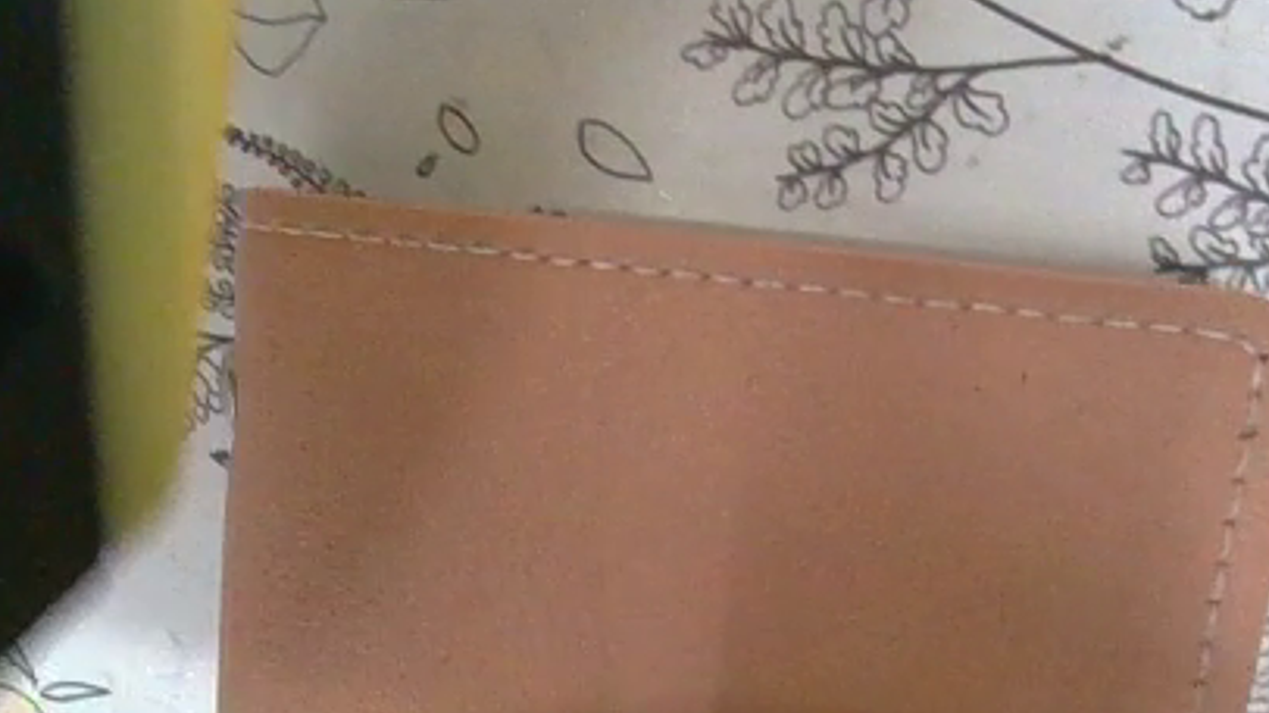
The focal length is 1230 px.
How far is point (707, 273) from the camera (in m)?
0.094
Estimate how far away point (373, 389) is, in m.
0.099
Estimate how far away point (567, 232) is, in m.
0.096
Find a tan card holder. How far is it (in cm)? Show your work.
Pixel: (636, 514)
Edges: (226, 556), (1262, 605)
Apparent span = sqrt((1262 - 226)^2 + (605 - 556)^2) = 1037 px
Real span ≈ 8.3 cm
Distance from the camera = focal length * real span / apparent span = 1230 * 8.3 / 1037 = 9.8 cm
